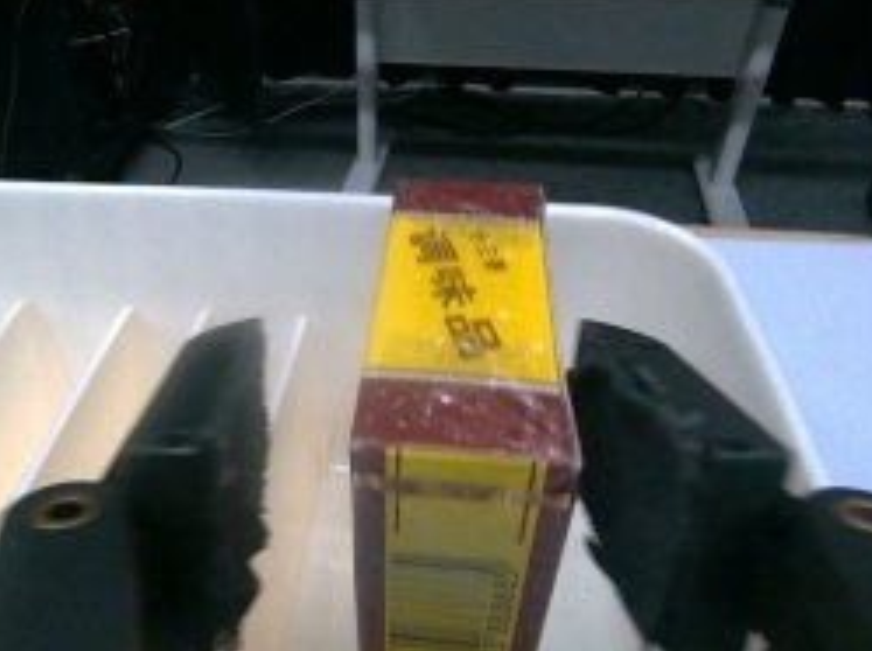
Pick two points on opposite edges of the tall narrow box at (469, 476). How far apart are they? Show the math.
True span ≈ 2.2 cm
Edge pixels: (351, 476), (572, 476)
Span in pixels = 572 - 351 = 221 px
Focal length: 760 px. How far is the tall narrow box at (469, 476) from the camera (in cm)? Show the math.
Distance = focal length · true span / span in pixels = 760 · 2.2 / 221 = 7.6 cm
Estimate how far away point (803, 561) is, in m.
0.065
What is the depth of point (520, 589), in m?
0.088
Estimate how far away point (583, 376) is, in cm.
9.3
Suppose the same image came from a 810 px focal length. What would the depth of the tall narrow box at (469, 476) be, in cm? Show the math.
Distance = focal length · true span / span in pixels = 810 · 2.2 / 221 = 8.1 cm
